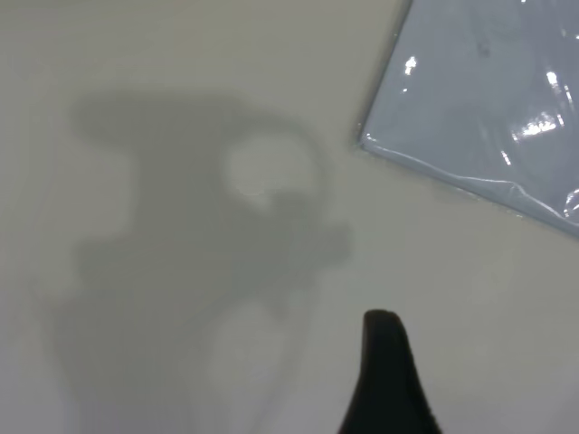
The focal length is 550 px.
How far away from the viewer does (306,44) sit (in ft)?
1.086

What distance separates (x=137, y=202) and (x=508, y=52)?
24.8 centimetres

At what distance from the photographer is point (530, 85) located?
14.15 inches

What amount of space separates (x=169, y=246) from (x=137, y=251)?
0.018 m

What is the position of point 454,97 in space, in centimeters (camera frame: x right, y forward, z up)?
(10.0, 35.1, 8.0)

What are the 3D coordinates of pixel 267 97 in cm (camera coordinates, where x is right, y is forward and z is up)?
(-1.7, 33.0, 7.5)

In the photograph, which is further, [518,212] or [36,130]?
[518,212]

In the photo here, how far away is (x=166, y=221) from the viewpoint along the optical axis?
0.325 meters

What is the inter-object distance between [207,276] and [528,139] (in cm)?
22.3

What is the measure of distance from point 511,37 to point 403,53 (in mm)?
72

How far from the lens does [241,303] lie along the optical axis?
33.9 centimetres

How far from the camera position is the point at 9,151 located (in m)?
0.306

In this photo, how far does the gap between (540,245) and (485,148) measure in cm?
7.6

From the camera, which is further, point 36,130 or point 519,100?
point 519,100

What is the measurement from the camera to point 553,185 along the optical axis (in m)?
0.369

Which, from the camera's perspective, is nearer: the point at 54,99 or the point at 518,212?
the point at 54,99

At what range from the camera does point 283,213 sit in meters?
0.338

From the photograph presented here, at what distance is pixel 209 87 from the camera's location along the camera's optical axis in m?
0.323

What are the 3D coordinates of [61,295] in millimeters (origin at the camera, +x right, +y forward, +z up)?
(-133, 318, -41)

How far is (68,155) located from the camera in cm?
31.2

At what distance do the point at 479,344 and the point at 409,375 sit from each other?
297 mm
